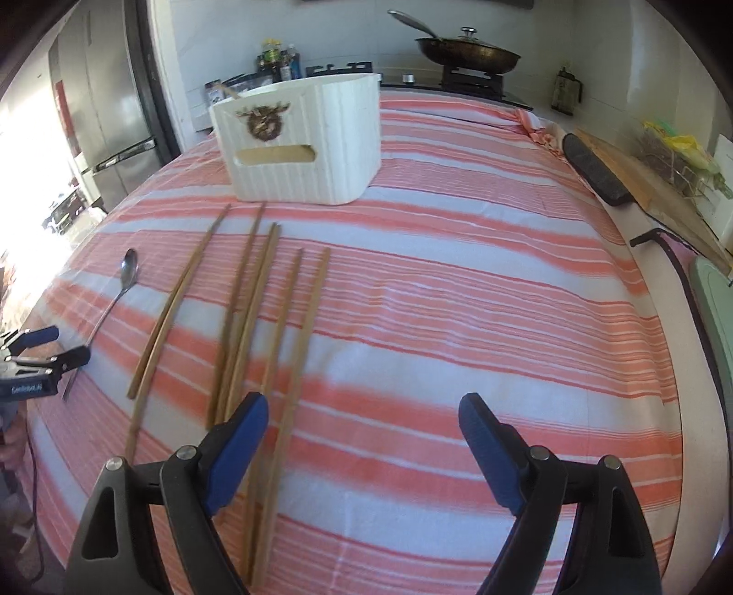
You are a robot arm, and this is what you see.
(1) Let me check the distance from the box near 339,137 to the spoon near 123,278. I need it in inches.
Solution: 10.4 in.
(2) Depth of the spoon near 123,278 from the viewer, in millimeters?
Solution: 223 mm.
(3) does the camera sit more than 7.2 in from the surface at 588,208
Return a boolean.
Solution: True
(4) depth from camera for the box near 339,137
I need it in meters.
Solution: 0.207 m.
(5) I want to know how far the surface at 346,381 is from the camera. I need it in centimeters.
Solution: 15.4 cm.
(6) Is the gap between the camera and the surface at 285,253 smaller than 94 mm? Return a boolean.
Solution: False
